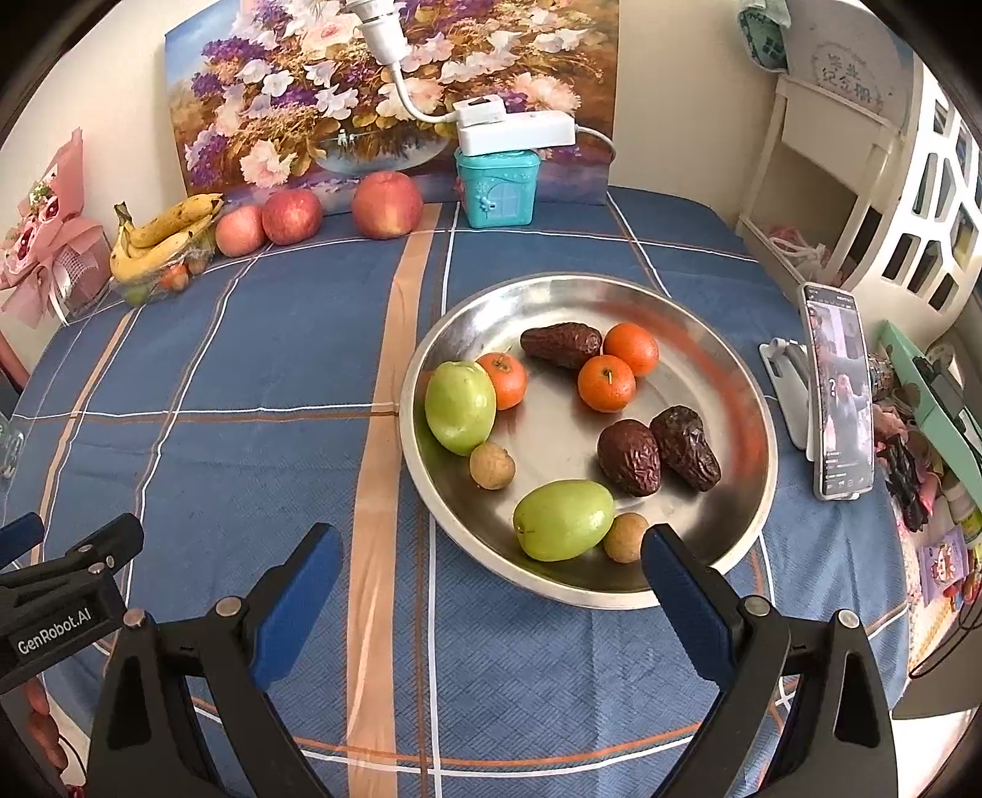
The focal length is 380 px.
- Which of the small brown round fruit located at (492,469) and the round steel dish is at the front, depth-wise?
- Should be the small brown round fruit.
- Tell me how wide the small brown round fruit located at (492,469) is.
- Maybe 0.9 inches.
